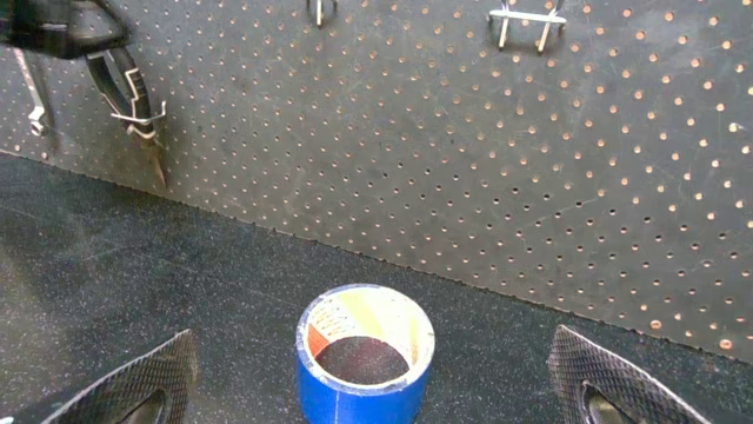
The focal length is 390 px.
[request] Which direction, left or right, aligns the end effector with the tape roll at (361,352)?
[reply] left
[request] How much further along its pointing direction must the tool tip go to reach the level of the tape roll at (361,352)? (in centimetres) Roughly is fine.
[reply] 14 centimetres
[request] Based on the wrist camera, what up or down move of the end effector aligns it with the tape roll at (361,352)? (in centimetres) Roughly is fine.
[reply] 16 centimetres down
